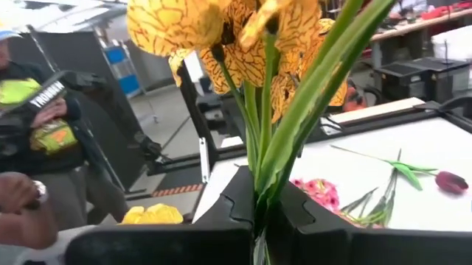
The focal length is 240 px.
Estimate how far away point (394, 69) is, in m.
2.23
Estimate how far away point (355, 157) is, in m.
0.64
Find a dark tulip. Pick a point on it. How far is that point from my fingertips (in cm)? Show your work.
Where the fingertips would meet: at (260, 173), depth ≈ 10.9 cm
Dark tulip: at (453, 184), depth ≈ 45.0 cm
Ahead = object depth - fingertip depth = 45.0 - 10.9 = 34.1 cm
Right of the fingertips ≈ 40.2 cm
Down from the fingertips ≈ 7.9 cm
Distance = √(ahead² + right² + down²) = √(34.1² + 40.2² + 7.9²) = 53.3 cm
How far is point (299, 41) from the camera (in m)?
0.09
